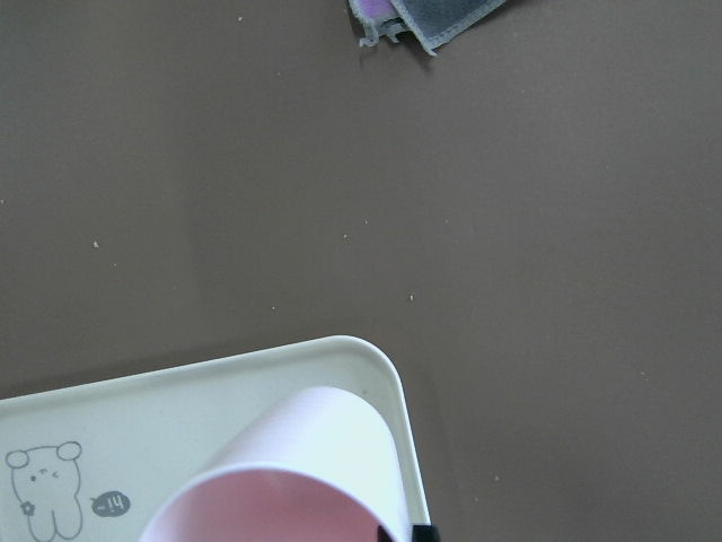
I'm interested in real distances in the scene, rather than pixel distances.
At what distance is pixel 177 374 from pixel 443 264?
0.18m

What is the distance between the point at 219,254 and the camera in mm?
326

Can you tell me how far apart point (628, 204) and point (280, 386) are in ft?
0.73

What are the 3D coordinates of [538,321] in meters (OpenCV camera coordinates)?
(0.097, 0.029, 0.287)

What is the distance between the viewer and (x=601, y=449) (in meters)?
0.28

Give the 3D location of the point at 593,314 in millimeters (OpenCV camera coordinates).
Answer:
(125, 24, 282)

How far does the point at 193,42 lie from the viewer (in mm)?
332

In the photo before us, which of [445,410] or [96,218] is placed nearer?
[445,410]

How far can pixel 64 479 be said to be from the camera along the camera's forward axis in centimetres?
34.2

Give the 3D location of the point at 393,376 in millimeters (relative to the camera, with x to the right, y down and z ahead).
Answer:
(17, 60, 294)

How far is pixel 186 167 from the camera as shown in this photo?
0.33 metres

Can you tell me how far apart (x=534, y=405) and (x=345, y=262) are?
0.436ft

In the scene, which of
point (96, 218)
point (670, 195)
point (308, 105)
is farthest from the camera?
point (96, 218)

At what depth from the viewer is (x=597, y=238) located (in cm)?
28.2

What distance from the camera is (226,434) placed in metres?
0.32

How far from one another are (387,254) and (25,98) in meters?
0.27

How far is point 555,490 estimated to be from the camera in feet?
0.93

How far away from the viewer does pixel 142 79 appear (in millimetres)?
339

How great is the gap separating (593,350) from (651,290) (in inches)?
1.71

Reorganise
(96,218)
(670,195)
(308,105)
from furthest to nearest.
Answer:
(96,218) > (308,105) > (670,195)

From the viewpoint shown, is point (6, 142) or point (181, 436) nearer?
point (181, 436)

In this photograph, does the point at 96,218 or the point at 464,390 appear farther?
the point at 96,218

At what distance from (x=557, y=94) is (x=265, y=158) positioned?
173 millimetres
